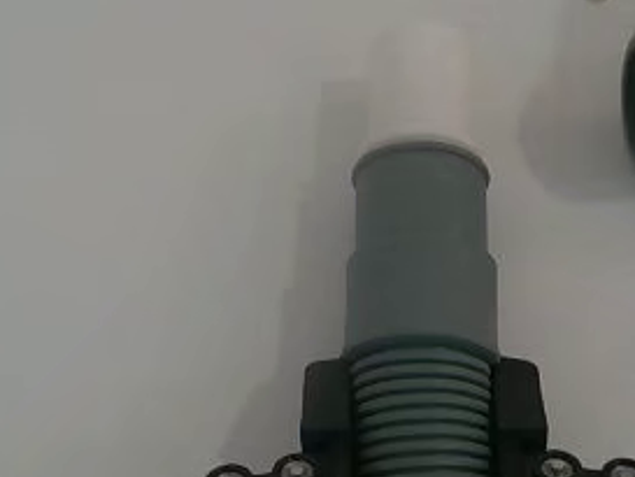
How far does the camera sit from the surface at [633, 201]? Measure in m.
0.155 meters.
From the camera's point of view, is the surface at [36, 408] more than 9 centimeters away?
Yes.
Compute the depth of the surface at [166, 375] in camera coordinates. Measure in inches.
5.3 inches.
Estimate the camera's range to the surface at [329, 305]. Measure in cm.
14.3 centimeters.
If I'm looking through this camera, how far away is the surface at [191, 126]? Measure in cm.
15.2 centimeters.
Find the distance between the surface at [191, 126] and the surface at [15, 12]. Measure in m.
0.036 meters.
